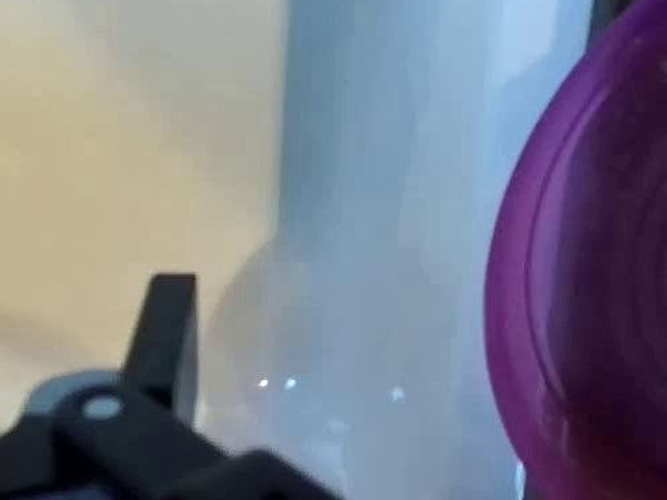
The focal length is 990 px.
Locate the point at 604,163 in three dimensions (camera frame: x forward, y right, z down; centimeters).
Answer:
(25.4, 6.8, -2.2)

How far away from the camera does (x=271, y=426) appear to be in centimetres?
50.8

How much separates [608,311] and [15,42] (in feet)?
1.00

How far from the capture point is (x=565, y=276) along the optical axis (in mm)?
265

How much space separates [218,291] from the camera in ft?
1.62

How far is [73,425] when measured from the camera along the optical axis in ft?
0.36

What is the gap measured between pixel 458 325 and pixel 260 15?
0.20 meters

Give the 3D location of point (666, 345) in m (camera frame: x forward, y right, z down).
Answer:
(0.272, 0.089, 0.025)

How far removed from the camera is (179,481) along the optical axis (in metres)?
0.10

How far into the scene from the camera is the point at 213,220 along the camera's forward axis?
18.92 inches

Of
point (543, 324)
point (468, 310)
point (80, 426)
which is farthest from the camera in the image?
point (468, 310)

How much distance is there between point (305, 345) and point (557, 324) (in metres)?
0.24

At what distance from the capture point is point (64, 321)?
496 mm

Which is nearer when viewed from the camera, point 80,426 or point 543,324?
point 80,426

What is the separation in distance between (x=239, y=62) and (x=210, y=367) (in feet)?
0.52

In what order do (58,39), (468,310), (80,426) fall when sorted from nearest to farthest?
1. (80,426)
2. (468,310)
3. (58,39)

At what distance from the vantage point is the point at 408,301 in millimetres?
414

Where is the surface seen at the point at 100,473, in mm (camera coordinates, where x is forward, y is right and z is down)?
(105, -25, 24)

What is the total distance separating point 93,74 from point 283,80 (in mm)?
89

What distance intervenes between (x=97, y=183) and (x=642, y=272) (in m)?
0.29

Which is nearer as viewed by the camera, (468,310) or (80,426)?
(80,426)

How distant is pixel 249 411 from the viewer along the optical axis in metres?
0.51

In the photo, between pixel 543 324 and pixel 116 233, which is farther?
pixel 116 233
